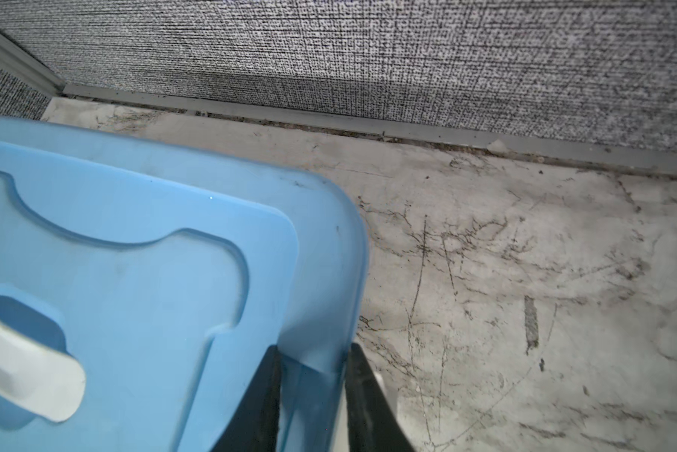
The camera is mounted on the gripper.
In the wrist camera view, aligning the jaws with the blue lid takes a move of 7 centimetres left and 1 centimetre up.
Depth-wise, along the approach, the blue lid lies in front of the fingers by 4 centimetres.
